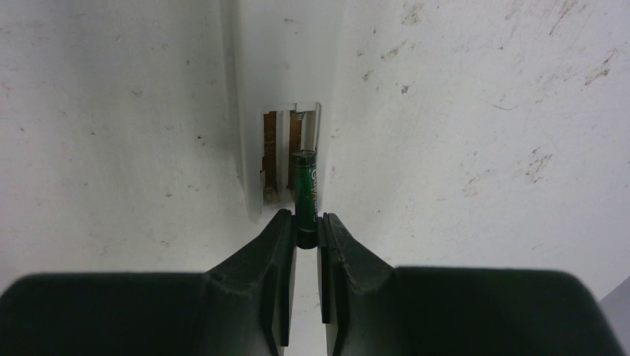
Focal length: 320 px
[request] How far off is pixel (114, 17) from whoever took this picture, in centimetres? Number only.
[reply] 10.3
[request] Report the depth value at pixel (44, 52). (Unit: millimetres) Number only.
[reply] 104
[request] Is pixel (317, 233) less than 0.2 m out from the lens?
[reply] Yes.
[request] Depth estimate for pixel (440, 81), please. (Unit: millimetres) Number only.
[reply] 156
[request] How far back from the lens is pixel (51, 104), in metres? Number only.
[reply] 0.114
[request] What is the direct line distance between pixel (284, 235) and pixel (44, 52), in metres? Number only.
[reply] 0.099
